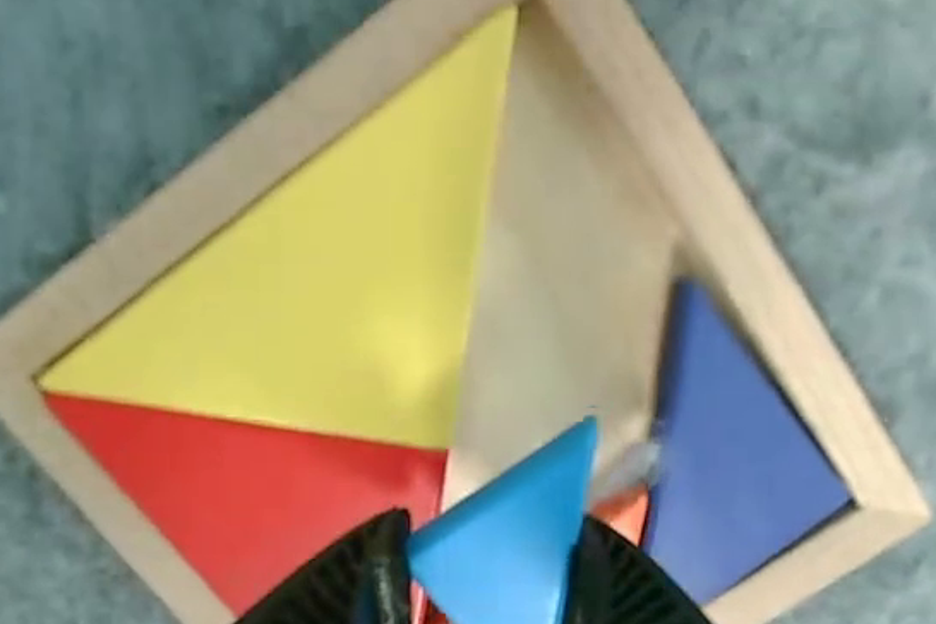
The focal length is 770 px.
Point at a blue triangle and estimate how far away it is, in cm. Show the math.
Location: (491, 561)
Opposite edges: (411, 537), (568, 568)
Span in the image = √((568 − 411)² + (568 − 537)²) = 160 px
Actual span ≈ 2.3 cm
Depth = focal length × actual span ÷ span in the image = 770 × 2.3 ÷ 160 = 11.1 cm
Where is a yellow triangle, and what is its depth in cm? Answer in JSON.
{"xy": [319, 316], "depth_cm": 12.4}
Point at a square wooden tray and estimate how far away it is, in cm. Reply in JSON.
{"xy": [642, 204], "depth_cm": 12.8}
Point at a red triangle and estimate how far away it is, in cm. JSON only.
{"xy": [251, 498], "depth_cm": 13.1}
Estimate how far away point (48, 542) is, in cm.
14.4
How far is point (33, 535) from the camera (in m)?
0.144
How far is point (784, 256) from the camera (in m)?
0.133
